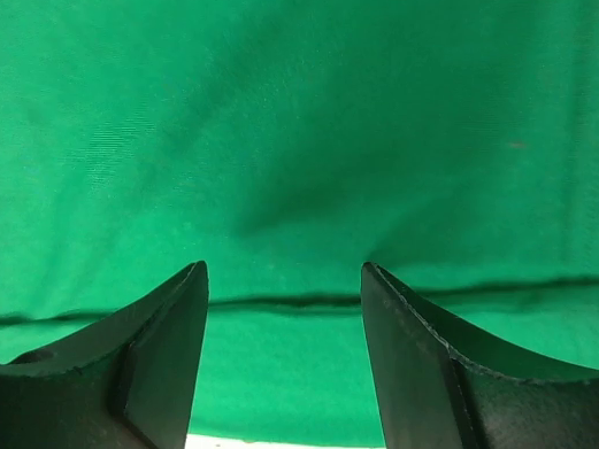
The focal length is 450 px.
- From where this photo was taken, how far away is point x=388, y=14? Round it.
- 10cm.
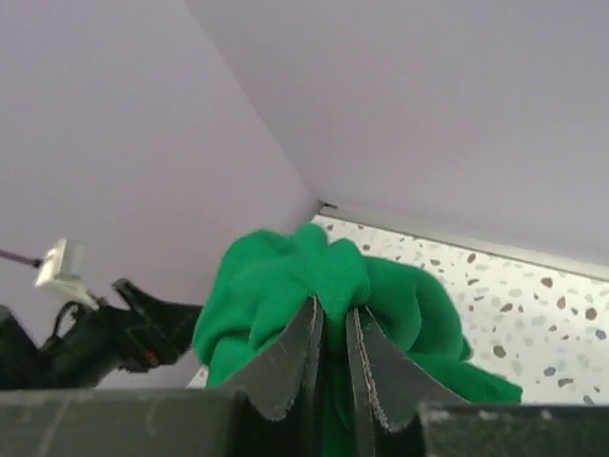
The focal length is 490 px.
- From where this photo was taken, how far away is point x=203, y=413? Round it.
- 4cm.
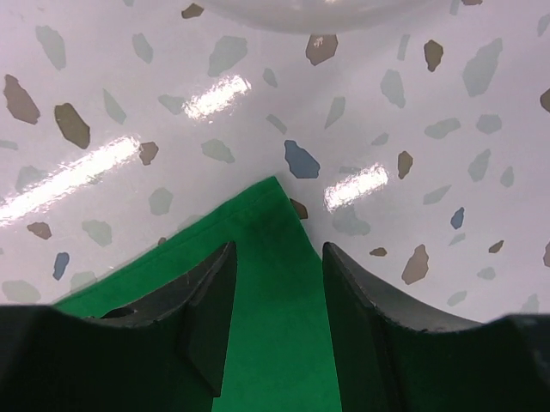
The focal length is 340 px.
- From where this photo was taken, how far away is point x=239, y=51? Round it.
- 14cm.
